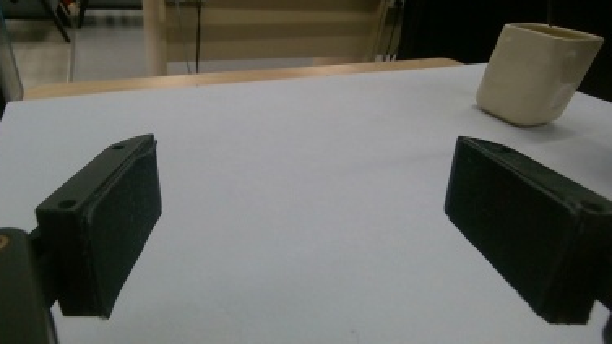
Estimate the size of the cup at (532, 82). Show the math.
True span ≈ 13.3 cm
Opposite edges: (515, 123), (556, 26)
Apparent span = √((556 − 515)² + (123 − 26)²) = 105 px
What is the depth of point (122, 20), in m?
3.77
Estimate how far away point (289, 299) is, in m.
0.18
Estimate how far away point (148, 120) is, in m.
0.35
